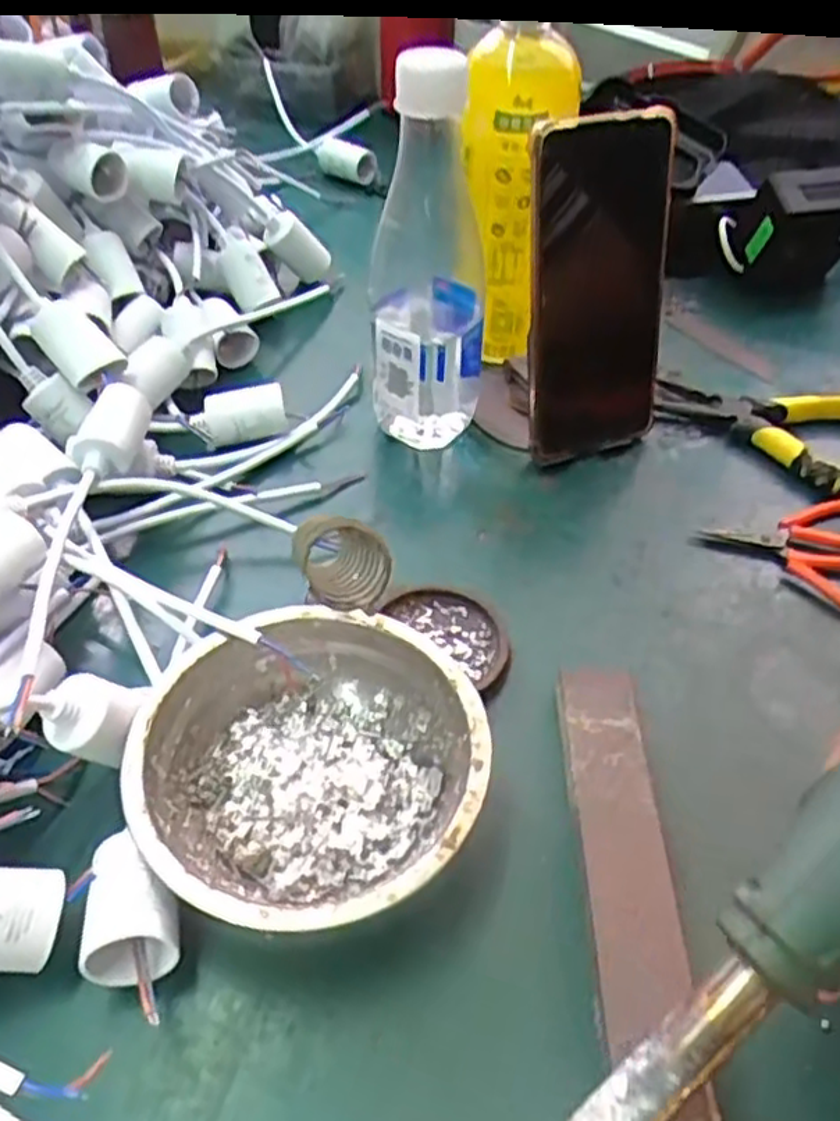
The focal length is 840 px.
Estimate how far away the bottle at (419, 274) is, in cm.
43.9
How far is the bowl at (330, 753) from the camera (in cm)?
31.7
